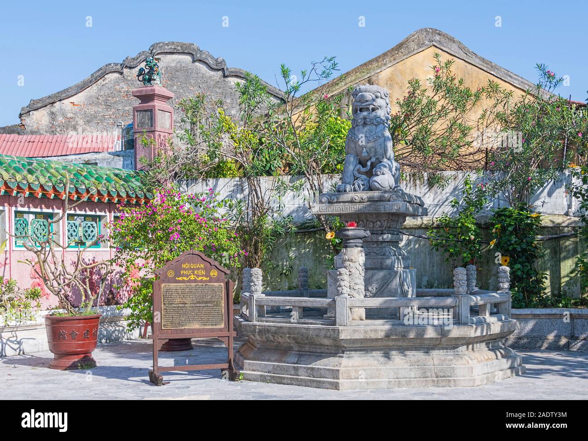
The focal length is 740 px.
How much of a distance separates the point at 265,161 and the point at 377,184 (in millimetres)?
5950

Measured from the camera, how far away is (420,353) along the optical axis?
363 inches

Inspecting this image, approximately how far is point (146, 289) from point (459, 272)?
565cm

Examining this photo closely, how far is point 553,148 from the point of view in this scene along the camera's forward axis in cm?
1504

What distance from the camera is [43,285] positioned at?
13.3 meters

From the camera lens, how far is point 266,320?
9.88 m

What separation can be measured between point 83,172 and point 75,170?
0.26 m

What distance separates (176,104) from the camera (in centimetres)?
2197

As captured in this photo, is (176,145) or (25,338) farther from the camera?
(176,145)

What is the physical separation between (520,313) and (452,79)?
5.76 metres

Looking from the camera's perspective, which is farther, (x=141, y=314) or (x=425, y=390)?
(x=141, y=314)

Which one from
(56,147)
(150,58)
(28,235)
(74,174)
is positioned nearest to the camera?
(28,235)

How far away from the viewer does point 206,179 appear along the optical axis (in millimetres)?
15915

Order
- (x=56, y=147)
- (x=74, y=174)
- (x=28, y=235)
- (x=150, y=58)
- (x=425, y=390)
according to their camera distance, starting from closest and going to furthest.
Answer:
(x=425, y=390) < (x=28, y=235) < (x=74, y=174) < (x=150, y=58) < (x=56, y=147)

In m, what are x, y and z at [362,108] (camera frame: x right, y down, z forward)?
(0.98, -1.61, 10.54)

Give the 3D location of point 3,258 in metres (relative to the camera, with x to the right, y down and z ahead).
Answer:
(-5.00, 0.65, 12.69)

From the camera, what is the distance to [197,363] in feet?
36.9

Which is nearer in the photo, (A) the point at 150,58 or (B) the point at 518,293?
(B) the point at 518,293

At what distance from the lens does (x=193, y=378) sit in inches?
387

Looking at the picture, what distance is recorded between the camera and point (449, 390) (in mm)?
8796

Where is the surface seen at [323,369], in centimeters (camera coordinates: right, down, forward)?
(36, 185, 909)

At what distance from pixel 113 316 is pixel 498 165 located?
8.18 m

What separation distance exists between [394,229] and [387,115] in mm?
1665
